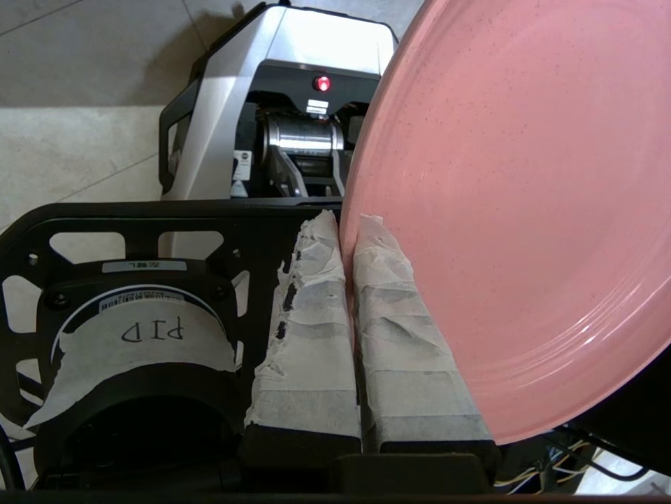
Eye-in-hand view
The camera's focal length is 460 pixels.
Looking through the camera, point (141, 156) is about 1028 mm away.
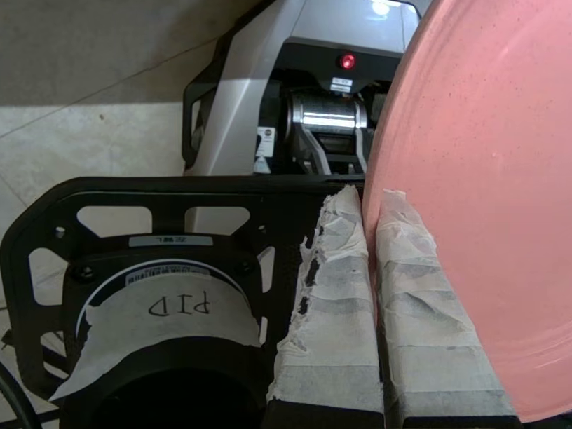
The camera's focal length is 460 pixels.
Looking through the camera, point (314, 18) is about 831 mm away.
